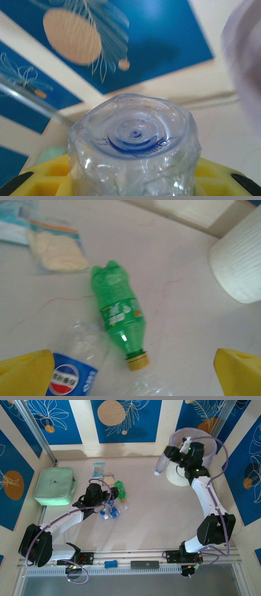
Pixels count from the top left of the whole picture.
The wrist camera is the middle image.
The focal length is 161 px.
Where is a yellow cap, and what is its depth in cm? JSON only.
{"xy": [138, 361], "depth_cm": 21.1}
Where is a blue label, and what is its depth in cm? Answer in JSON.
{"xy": [73, 375], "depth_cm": 15.7}
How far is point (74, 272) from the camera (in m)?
0.27
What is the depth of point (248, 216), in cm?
41.9
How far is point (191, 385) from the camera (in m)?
0.28
